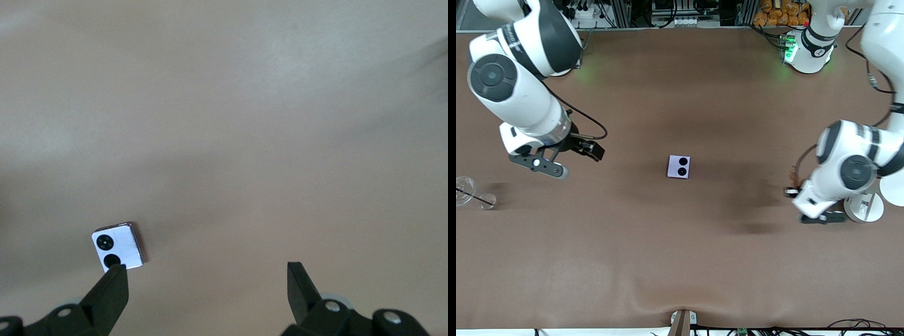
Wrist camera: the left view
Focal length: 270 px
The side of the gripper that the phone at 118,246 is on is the left.
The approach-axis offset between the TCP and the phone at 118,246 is 31.6 cm.
